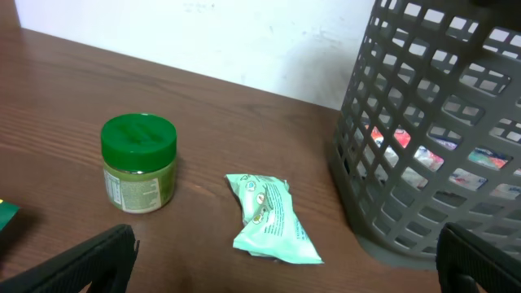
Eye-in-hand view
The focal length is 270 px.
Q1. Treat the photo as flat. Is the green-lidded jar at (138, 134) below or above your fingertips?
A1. above

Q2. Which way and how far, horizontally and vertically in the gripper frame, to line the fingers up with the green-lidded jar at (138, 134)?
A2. 4.5 inches to the left, then 1.0 inches down

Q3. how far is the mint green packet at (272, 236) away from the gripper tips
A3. roughly 6.0 inches

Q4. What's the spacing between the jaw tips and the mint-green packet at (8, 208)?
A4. roughly 8.5 inches

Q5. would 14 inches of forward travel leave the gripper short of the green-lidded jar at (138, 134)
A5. nope

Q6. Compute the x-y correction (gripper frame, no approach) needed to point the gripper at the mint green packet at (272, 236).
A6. 0.4 inches to the right, then 4.2 inches down

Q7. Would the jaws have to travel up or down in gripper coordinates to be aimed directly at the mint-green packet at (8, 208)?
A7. down

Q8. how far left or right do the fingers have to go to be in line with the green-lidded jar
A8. 4.5 inches to the left

